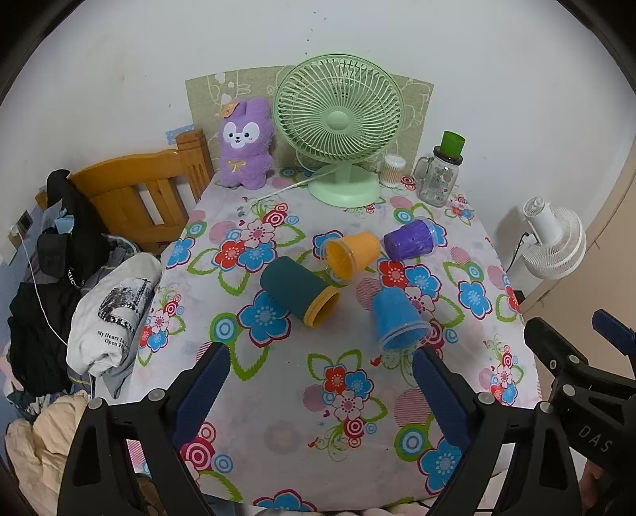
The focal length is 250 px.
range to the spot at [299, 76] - 279 mm
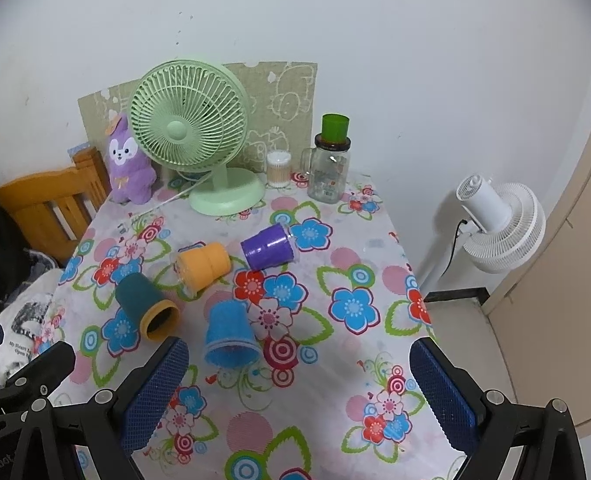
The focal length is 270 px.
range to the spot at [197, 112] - 349 mm
